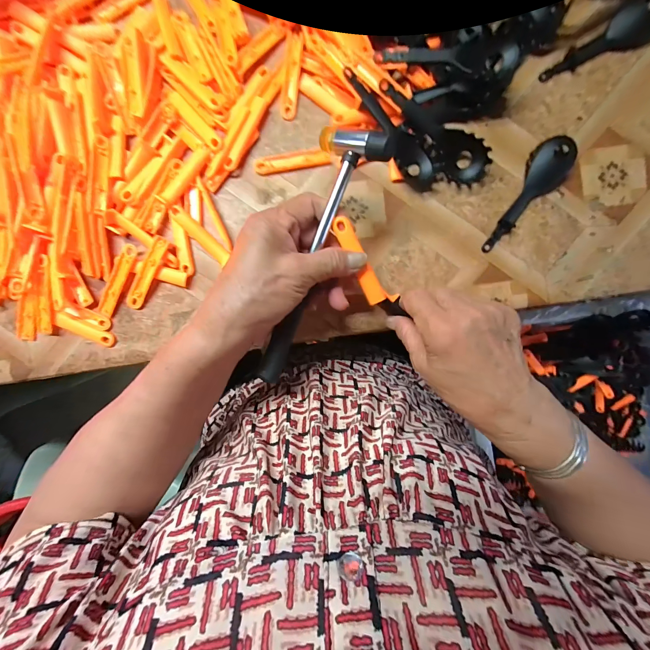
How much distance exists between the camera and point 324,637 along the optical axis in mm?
133

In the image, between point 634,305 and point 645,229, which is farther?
point 634,305

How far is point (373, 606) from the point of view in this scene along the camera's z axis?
141 mm

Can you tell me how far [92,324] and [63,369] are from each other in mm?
59

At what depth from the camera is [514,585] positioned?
151mm

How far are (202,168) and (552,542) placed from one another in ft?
1.404

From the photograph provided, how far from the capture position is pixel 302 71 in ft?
0.937

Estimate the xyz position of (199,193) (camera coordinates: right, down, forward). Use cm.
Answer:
(-12.3, -12.9, 28.7)

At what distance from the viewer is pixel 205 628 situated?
0.139 meters

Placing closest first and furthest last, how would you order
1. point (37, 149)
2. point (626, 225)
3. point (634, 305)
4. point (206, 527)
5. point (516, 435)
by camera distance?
point (206, 527) < point (516, 435) < point (37, 149) < point (626, 225) < point (634, 305)

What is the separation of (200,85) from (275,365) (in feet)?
0.913

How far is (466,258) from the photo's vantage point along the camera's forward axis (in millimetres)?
294

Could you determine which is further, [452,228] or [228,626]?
[452,228]

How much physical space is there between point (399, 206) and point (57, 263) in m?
0.338

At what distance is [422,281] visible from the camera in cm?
29.5

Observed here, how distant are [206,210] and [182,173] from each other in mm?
43

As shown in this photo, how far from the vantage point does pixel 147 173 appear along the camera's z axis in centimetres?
28.4

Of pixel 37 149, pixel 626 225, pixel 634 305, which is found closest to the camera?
pixel 37 149

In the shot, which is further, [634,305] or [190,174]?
[634,305]

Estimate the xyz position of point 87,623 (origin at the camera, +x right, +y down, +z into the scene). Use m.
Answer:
(-0.129, 0.162, 0.158)

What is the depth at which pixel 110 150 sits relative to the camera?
28.2 cm

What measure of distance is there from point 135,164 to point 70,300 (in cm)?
14.8

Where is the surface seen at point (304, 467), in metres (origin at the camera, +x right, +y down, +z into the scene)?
(-0.015, 0.108, 0.222)
